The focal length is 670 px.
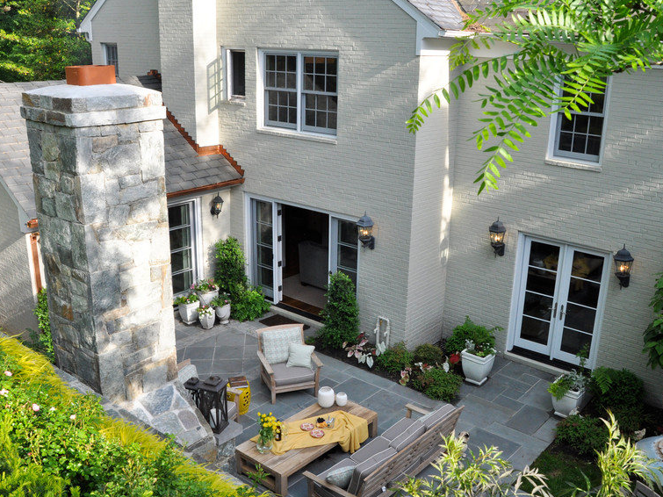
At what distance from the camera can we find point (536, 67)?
252 cm

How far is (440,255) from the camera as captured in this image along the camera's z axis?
12.3m

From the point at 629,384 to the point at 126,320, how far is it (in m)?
7.70

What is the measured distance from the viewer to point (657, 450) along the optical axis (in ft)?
23.4

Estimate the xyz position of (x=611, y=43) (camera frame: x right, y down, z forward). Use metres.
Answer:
(1.04, -0.76, 2.45)

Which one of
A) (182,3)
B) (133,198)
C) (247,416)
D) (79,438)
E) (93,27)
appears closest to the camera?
(79,438)

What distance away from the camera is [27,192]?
10.9m

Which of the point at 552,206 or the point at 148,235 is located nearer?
the point at 148,235

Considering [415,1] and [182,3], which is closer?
[415,1]

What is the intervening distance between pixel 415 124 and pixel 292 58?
9734 millimetres

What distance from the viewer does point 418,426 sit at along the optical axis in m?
8.65

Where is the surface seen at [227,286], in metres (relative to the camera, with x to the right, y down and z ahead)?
(-2.19, 0.80, 14.12)

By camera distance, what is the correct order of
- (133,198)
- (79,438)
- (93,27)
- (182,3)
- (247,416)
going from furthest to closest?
(93,27) > (182,3) > (247,416) > (133,198) > (79,438)

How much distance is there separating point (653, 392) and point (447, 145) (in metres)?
5.32

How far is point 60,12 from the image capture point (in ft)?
90.0

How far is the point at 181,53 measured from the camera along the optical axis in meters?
13.6

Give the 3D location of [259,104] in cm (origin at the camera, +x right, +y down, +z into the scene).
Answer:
(-141, -282, 1321)

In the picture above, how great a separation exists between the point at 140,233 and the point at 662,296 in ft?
23.6

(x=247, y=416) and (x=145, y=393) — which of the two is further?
(x=247, y=416)

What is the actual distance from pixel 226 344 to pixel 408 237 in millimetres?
4148

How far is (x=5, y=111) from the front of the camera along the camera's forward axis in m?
12.1

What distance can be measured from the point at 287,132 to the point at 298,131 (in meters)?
0.23

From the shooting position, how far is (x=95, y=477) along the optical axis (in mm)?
4651
